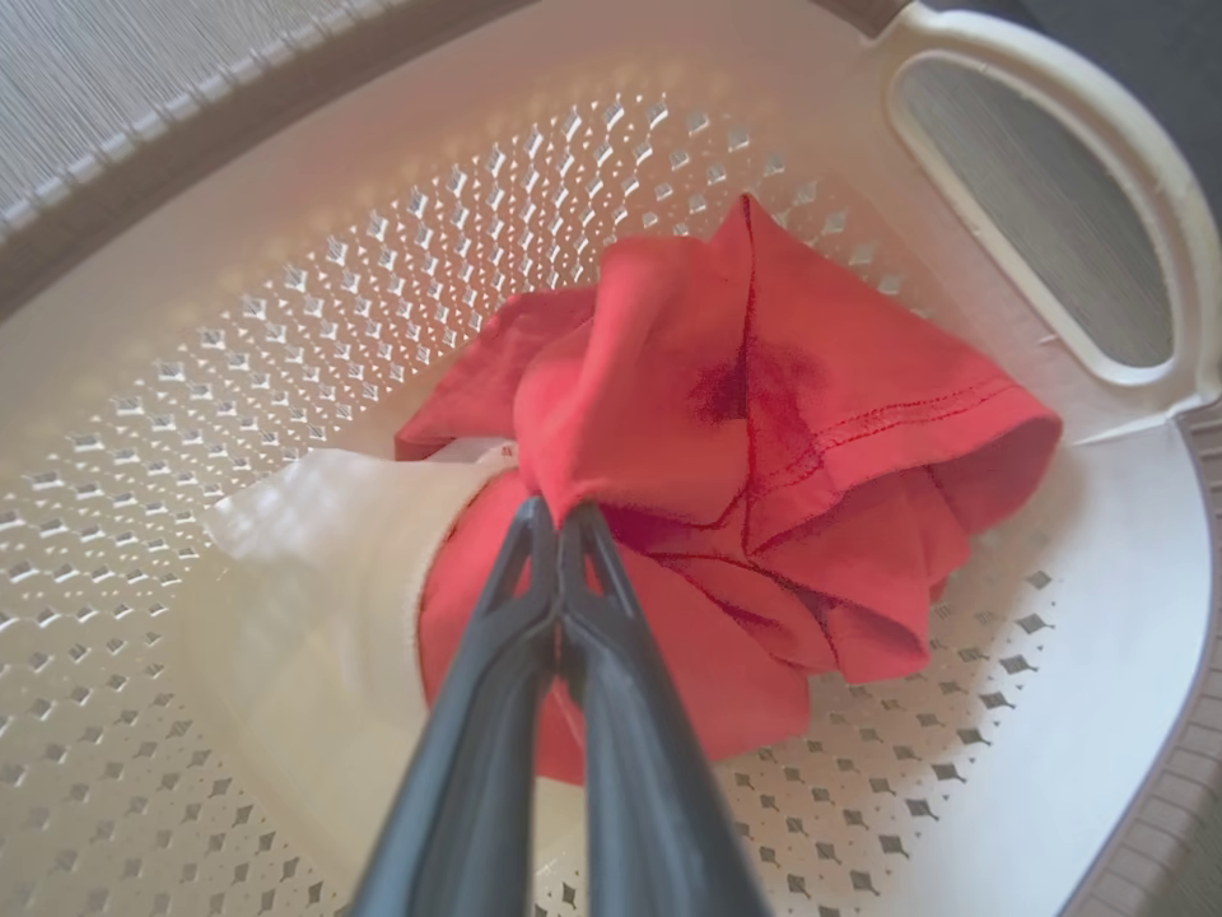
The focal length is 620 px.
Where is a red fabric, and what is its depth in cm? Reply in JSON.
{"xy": [794, 441], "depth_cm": 15.6}
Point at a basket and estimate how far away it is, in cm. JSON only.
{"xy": [19, 772], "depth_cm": 15.8}
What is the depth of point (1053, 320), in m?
0.146
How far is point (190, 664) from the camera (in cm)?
22.8
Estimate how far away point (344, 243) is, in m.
0.152
